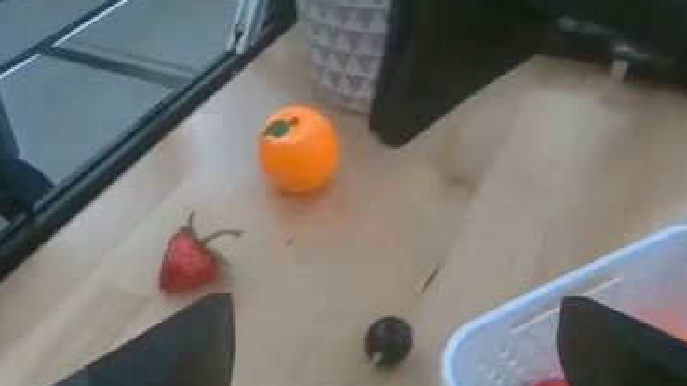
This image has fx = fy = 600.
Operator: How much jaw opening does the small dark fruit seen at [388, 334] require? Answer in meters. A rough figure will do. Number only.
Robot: 0.02
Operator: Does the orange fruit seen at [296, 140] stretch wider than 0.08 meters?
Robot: no
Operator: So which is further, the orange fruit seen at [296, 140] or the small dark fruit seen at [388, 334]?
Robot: orange fruit
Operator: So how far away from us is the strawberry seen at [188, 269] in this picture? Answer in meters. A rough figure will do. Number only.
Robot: 0.33
